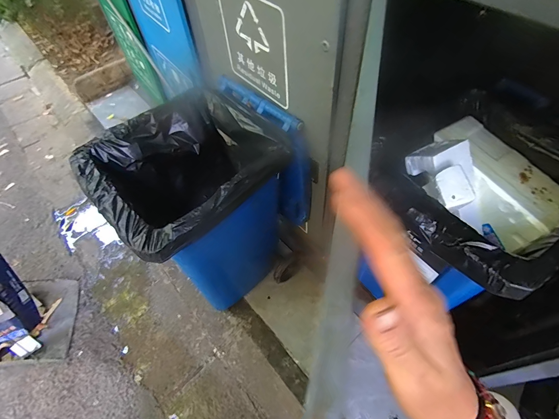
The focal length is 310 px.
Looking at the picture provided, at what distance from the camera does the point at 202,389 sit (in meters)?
1.238

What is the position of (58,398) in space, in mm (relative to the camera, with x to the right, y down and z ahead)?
(-891, 763, 1234)

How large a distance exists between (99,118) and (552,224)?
2654 millimetres

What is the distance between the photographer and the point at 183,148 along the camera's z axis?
1.023 meters

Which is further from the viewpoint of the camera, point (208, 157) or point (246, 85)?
point (208, 157)

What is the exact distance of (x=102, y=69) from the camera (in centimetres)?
234.8

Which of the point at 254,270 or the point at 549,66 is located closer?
the point at 549,66

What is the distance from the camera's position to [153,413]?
3.940 ft

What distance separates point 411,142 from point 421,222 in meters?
0.363

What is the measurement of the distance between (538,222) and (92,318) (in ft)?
5.617

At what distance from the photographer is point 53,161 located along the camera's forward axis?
83.19 inches

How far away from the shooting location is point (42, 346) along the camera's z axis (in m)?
1.326

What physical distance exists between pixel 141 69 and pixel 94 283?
141.5 cm

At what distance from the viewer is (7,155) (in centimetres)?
218.5

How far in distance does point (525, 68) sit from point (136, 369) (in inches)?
67.07

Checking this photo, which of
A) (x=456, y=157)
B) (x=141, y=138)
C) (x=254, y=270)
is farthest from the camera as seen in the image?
(x=254, y=270)

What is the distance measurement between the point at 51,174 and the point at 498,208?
8.074 feet

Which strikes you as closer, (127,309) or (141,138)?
(141,138)

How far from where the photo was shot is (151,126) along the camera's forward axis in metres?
0.974

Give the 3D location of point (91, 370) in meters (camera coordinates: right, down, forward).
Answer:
(-0.796, 0.682, 1.292)

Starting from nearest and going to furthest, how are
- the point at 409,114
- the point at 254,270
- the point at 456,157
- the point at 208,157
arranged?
the point at 456,157 → the point at 409,114 → the point at 208,157 → the point at 254,270

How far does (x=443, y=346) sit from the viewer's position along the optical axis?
0.169 m

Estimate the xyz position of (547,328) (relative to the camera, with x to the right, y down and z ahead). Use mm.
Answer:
(729, 323, 831)
